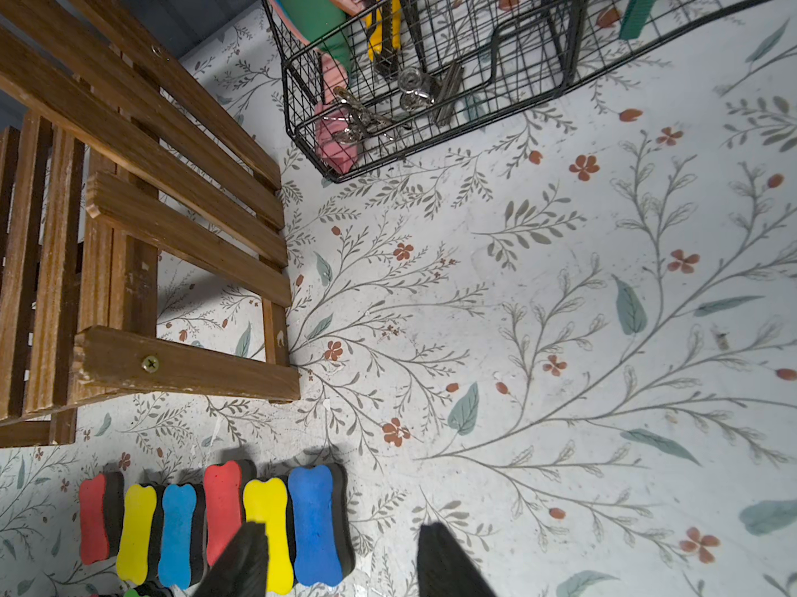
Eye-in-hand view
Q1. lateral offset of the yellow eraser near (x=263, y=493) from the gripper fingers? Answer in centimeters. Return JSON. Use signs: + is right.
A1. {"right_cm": -6.2}

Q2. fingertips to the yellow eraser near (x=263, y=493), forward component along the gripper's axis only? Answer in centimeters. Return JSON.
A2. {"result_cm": 13.5}

